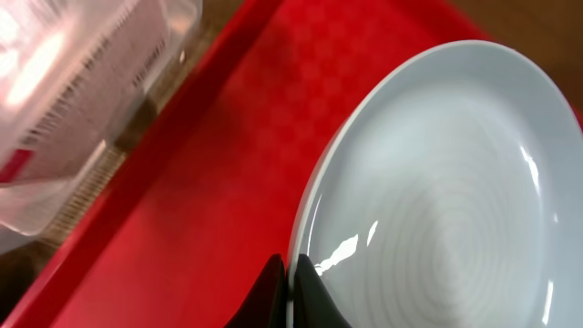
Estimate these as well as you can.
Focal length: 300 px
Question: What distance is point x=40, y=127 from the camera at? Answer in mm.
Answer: Estimated at 83 mm.

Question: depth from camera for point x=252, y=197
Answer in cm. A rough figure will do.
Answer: The depth is 18 cm.

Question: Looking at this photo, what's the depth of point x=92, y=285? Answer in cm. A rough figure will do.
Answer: The camera is 16 cm from point x=92, y=285.

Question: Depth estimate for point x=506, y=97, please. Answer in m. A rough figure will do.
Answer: The depth is 0.15 m.

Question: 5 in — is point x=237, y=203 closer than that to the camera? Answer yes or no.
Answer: no

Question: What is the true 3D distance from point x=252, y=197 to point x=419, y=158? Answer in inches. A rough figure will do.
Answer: 4 in

